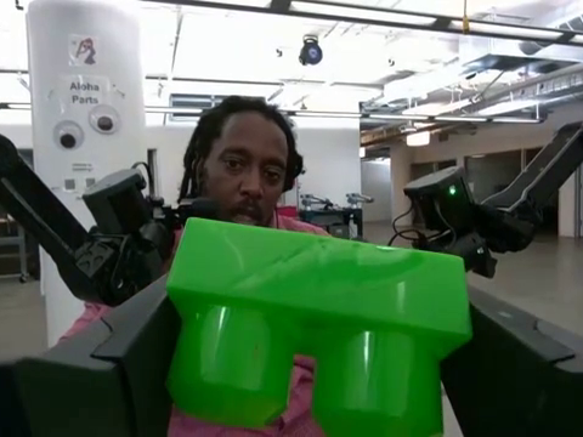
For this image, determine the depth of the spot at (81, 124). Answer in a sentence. The depth of the spot at (81, 124) is 218 centimeters.
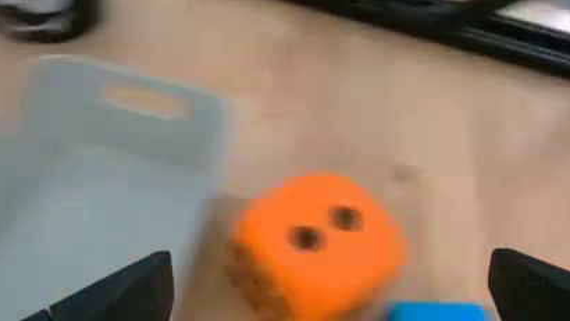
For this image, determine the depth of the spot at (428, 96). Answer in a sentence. The depth of the spot at (428, 96) is 47 centimeters.
